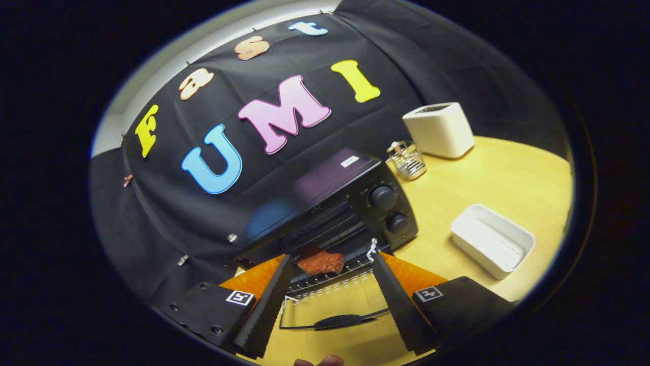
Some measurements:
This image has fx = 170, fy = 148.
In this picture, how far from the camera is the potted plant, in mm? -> not in view
What's the distance to the food from the camera position, in mm? -> 271 millimetres
Report the depth value at the black toaster oven. [mm] -> 214 millimetres
What distance separates the spot at (422,260) from the spot at (428,242), in mm? -> 43 millimetres
